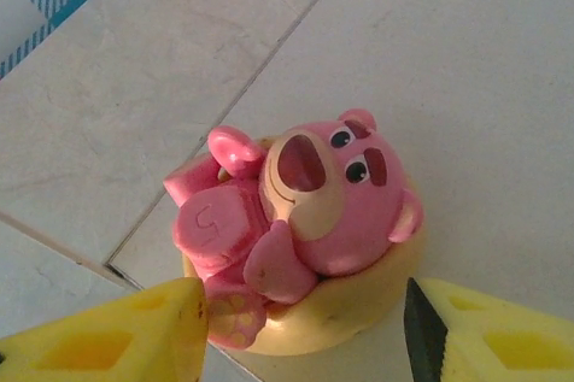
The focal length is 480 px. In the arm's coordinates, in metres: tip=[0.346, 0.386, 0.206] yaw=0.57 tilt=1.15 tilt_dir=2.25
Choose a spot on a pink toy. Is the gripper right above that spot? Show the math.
Pink toy: at (309, 210)
Where the gripper would land: (313, 311)
Gap right in the image ≈ 0.003 m
Gap up in the image ≈ 0.016 m
Image right, in the arm's axes = (cos(yaw), sin(yaw)) = (cos(0.57), sin(0.57)) = (0.842, 0.540)
Image up, in the arm's axes = (-sin(yaw), cos(yaw)) = (-0.540, 0.842)
Move = gap right × image right + gap up × image up = 0.003 × (0.842, 0.540) + 0.016 × (-0.540, 0.842) = (-0.006, 0.015) m
Goal = tip + move = (0.346, 0.386) + (-0.006, 0.015) = (0.340, 0.401) m
Length of the move = √((-0.006)² + 0.015²) = 0.016 m
Lined up (within 0.02 m)? 0.016 < 0.02, so yes
